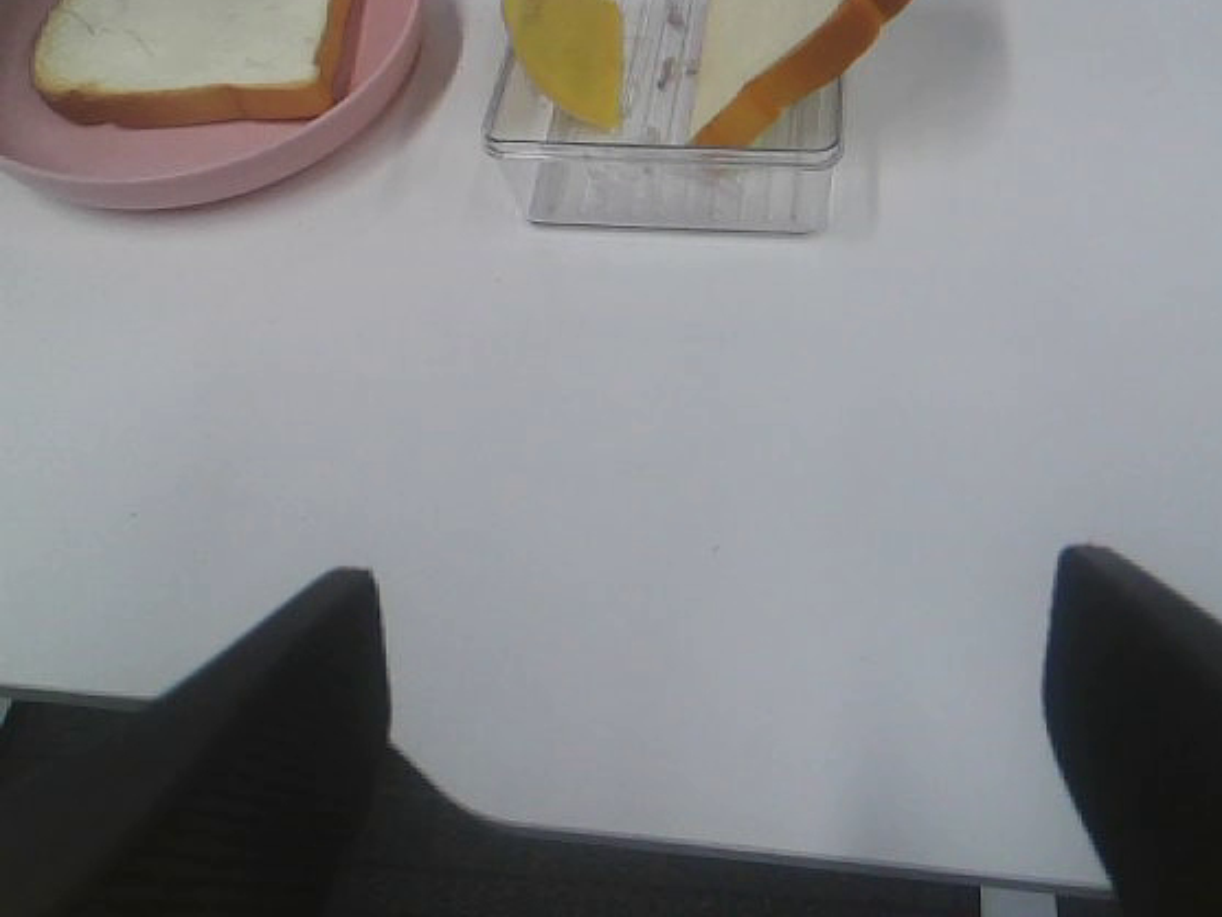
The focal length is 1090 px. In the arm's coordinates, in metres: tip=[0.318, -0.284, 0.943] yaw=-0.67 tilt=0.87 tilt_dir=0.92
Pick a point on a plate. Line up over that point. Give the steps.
Plate: at (220, 170)
Where the gripper would land: (698, 836)
Offset right in the image ≈ -0.185 m
Offset up in the image ≈ 0.240 m
Image right, in the arm's axes = (cos(yaw), sin(yaw)) = (cos(-0.67), sin(-0.67)) = (0.784, -0.621)
Image up, in the arm's axes = (-sin(yaw), cos(yaw)) = (0.621, 0.784)
Move = offset right × image right + offset up × image up = -0.185 × (0.784, -0.621) + 0.240 × (0.621, 0.784) = (0.004, 0.303) m
Goal = tip + move = (0.318, -0.284) + (0.004, 0.303) = (0.322, 0.019) m
Distance to move = √(0.004² + 0.303²) = 0.303 m
Already lined up (within 0.02 m)? 0.303 ≥ 0.02, so no
